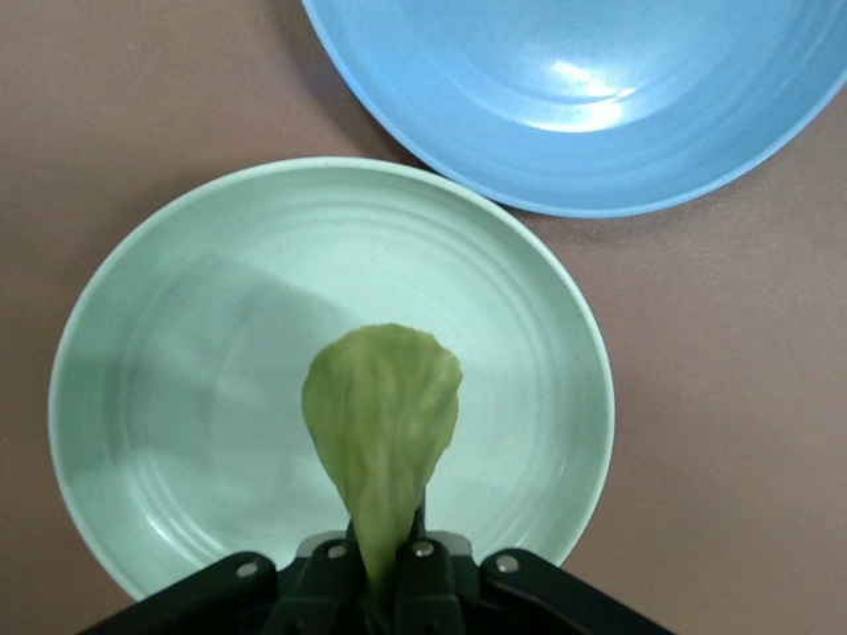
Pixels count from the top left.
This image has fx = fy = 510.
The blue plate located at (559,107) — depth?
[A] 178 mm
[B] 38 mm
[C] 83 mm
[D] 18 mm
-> A
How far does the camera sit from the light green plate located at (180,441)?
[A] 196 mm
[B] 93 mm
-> A
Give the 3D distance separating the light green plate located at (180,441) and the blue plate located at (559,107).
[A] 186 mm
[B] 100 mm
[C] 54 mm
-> A
